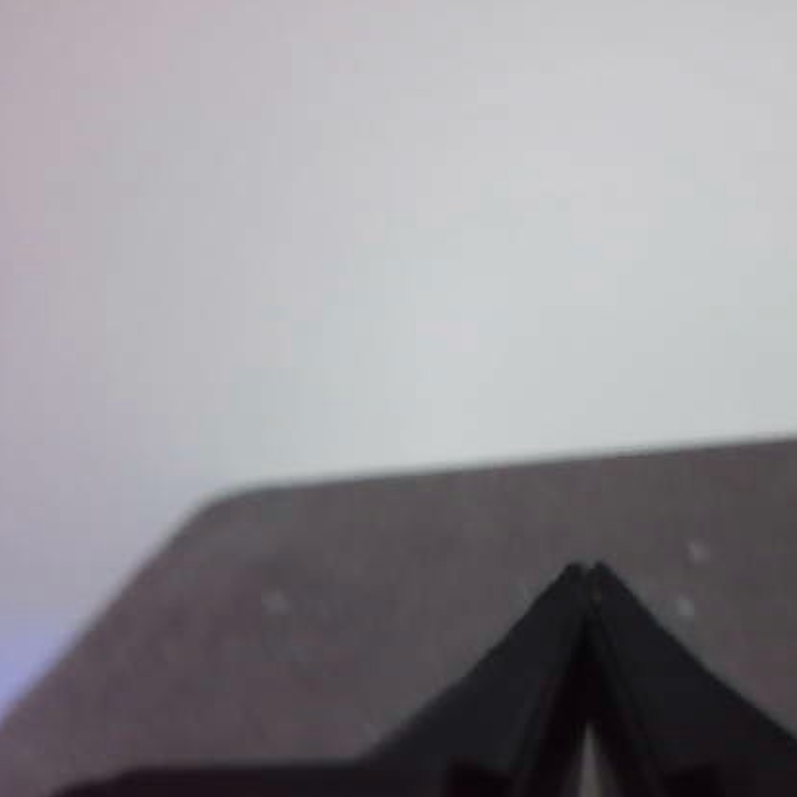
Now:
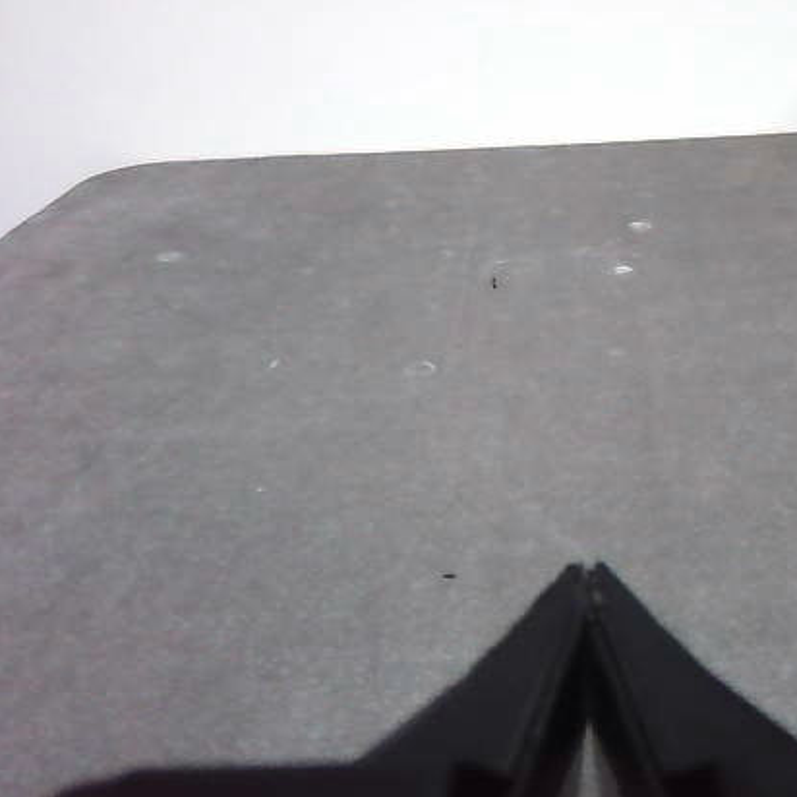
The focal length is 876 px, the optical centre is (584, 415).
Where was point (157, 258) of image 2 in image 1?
[269, 602]
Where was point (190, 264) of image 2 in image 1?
[298, 609]
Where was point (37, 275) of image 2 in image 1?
[165, 626]
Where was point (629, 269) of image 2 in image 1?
[693, 609]
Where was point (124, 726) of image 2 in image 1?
out of view
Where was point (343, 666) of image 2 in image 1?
out of view
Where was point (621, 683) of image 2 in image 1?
on the gripper
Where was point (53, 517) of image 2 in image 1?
out of view
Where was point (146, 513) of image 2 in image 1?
out of view
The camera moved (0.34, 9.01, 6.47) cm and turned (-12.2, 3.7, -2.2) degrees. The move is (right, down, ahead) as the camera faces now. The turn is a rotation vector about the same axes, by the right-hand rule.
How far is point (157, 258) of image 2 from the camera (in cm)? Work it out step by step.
Same point in image 1: (269, 602)
Lens distortion: small
Corrected for the turn = (269, 602) rotated by (12.2, -3.7, 2.2) degrees = (207, 402)
Parallax in y = 402 - 258 = 144 px
Pixels from centre = 402 - 415 = -13 px
Depth = (focal length × move down - pixels from centre × move ahead) / parallax = (876 × 9.01 - (-13) × 6.47) / 144 = (7892.76 - (-84.11)) / 144 = 7976.87 / 144 = 55.4 cm
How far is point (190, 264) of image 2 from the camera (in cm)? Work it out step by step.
Same point in image 1: (298, 609)
Lens distortion: small
Corrected for the turn = (298, 609) rotated by (12.2, -3.7, 2.2) degrees = (237, 410)
Parallax in y = 410 - 264 = 146 px
Pixels from centre = 410 - 415 = -5 px
Depth = (focal length × move down - pixels from centre × move ahead) / parallax = (876 × 9.01 - (-5) × 6.47) / 146 = (7892.76 - (-32.35)) / 146 = 7925.11 / 146 = 54.3 cm
